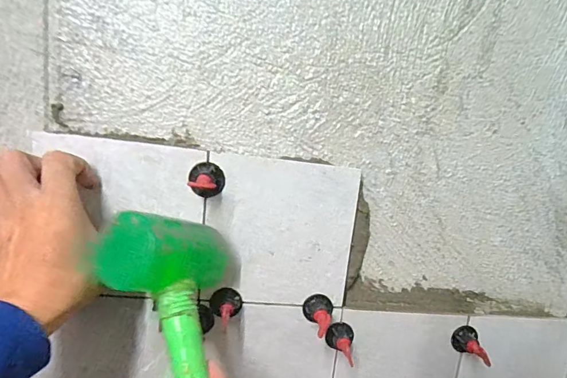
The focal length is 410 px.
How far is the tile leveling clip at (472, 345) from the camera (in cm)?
46.2
